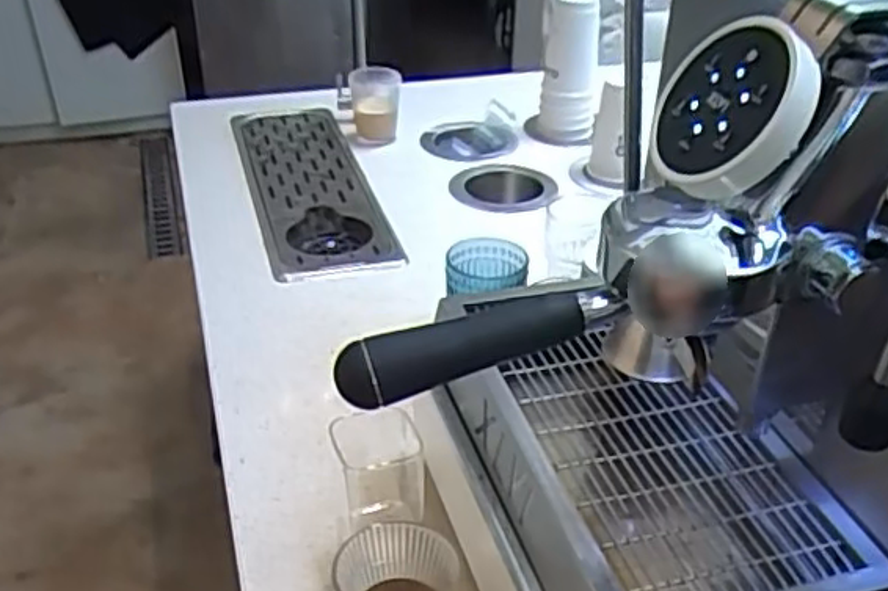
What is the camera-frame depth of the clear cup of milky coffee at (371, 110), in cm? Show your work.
Edges: (374, 66), (374, 145)
Physical size parallel to the image plane ~ 12.2 cm
Apparent size = 145 - 66 = 79 px
Focal length ~ 890 px
Distance from the camera = focal length * physical size / apparent size = 890 * 12.2 / 79 = 137.4 cm
